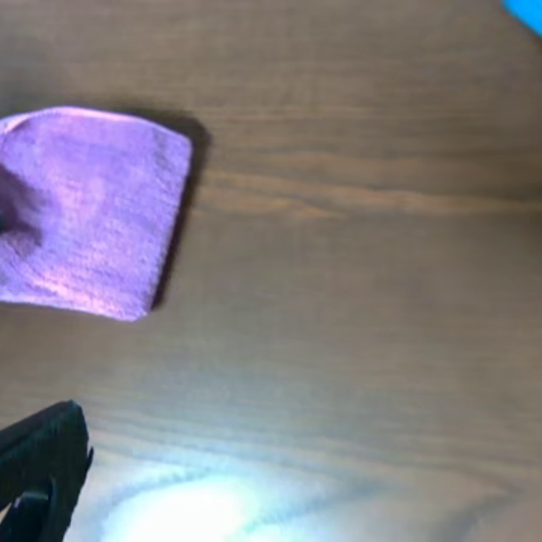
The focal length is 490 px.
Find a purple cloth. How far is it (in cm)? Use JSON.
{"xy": [79, 170], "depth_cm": 34.5}
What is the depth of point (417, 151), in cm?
35.9
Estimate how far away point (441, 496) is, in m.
0.309
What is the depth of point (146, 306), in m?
0.350
